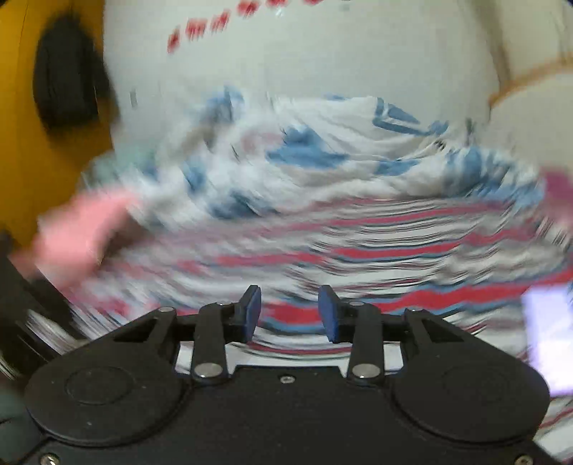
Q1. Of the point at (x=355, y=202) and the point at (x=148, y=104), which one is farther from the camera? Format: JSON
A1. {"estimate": "point at (x=148, y=104)"}

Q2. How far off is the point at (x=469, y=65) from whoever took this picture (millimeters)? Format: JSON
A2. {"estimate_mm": 955}

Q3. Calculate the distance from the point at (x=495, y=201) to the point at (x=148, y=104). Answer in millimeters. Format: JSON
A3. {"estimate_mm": 1881}

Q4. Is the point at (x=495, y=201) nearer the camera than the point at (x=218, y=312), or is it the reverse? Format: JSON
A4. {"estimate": "point at (x=218, y=312)"}

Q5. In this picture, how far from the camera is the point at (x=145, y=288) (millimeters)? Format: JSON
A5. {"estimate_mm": 417}

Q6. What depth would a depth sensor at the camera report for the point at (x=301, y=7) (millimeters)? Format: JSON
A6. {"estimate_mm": 1067}

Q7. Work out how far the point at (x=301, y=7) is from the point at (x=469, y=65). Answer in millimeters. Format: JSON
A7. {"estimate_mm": 959}

